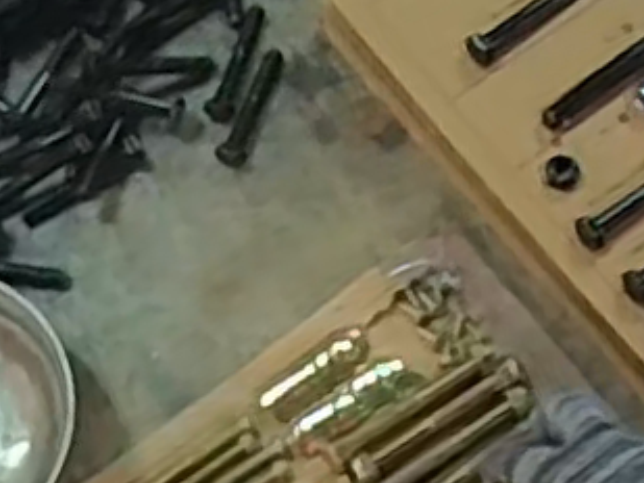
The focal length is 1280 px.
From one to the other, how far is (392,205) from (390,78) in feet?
0.227

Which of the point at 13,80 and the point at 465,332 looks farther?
the point at 13,80

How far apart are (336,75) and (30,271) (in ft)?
0.655

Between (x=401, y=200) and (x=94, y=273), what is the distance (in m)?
0.168

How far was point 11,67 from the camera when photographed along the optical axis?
73.1cm

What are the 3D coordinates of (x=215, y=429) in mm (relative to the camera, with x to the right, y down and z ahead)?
(-52, 93, 638)

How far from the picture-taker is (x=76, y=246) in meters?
0.687

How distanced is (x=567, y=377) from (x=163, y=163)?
0.807 ft

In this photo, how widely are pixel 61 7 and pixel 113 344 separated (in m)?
0.205

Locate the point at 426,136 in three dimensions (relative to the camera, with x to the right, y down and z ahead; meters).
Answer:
(0.056, -0.057, 0.685)

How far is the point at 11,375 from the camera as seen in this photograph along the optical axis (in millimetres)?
644

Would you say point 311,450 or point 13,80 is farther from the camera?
point 13,80

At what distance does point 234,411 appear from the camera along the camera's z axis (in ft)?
2.101

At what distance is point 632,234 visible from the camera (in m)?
0.635

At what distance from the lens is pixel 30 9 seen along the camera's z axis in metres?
0.740

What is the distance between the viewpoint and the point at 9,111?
71.2 cm

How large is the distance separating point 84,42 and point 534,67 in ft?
0.832

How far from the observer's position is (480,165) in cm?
65.7

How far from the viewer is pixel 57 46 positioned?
2.390ft

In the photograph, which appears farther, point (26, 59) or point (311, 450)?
point (26, 59)

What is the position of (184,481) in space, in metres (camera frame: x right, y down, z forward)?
(-0.067, 0.117, 0.630)
